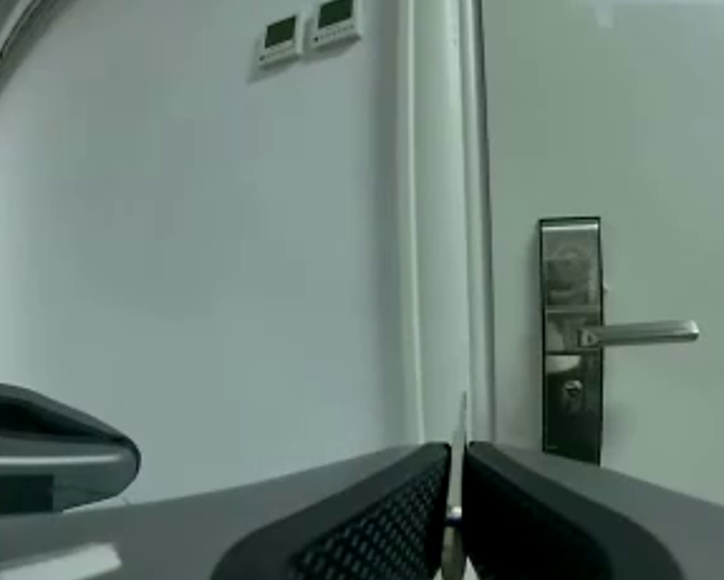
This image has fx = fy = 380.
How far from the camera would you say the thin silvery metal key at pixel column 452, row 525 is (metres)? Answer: 0.097
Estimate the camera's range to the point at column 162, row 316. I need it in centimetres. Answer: 76.0
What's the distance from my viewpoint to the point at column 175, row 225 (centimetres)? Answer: 72.8
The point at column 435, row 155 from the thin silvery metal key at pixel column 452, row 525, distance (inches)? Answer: 16.3
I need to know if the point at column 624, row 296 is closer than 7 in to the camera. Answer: No
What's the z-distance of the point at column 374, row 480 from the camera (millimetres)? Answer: 84
